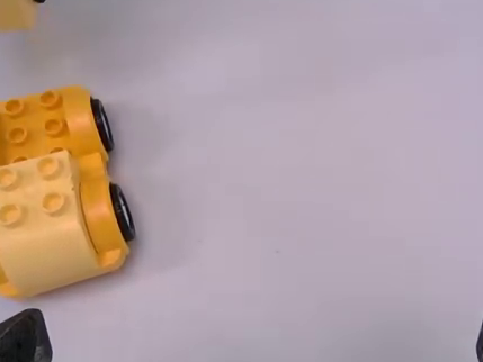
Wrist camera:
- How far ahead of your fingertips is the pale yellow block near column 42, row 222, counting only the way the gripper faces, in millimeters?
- Something like 72 millimeters.
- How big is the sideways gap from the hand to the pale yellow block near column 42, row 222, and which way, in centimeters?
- About 8.5 centimeters to the left, I think.
